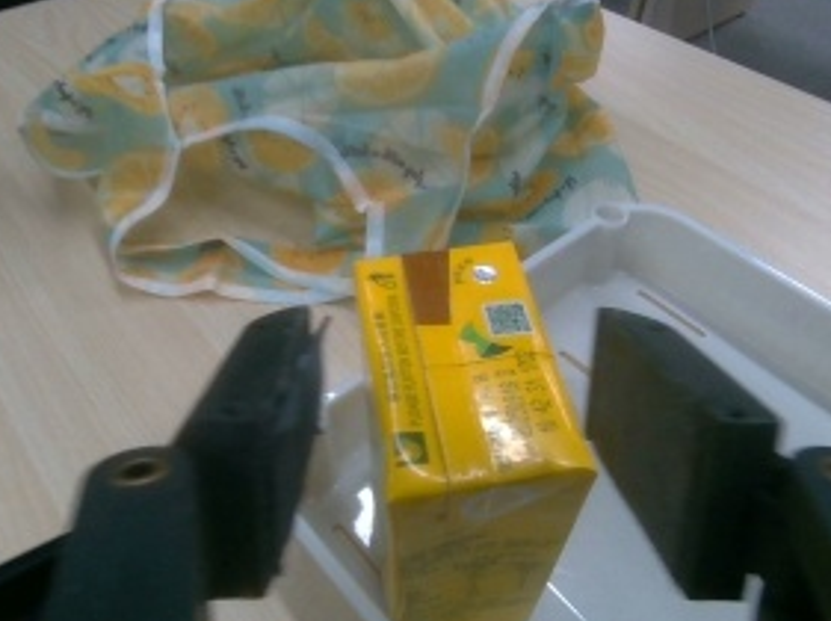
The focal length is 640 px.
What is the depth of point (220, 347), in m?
0.278
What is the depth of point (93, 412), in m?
0.257
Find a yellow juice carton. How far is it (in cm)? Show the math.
Position in the image: (462, 430)
Edge pixels: (382, 450), (582, 433)
Span in pixels = √((582 − 382)² + (450 − 433)²) = 201 px
True span ≈ 3.8 cm
Distance from the camera = focal length × true span ÷ span in pixels = 640 × 3.8 ÷ 201 = 12.1 cm
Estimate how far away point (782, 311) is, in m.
0.255
